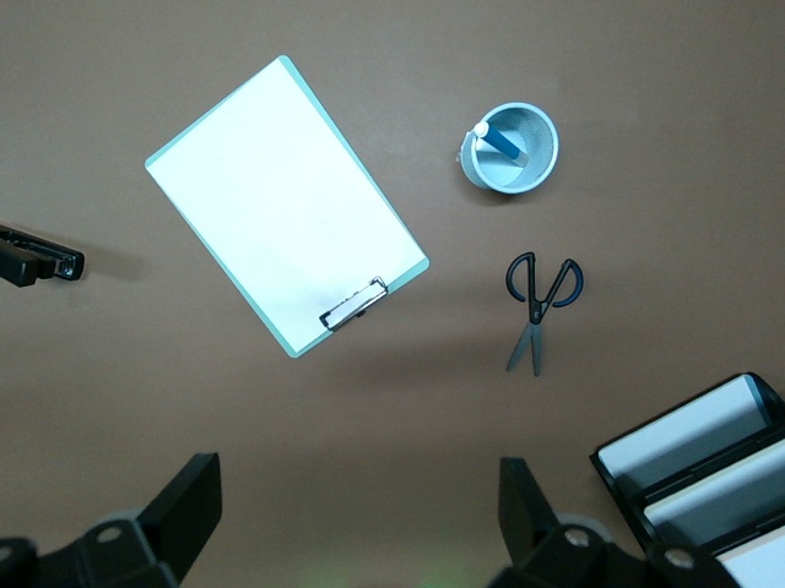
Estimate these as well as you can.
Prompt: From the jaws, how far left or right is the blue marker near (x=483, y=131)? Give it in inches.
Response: right: 4.0

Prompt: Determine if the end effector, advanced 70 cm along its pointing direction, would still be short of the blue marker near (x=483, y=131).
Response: No

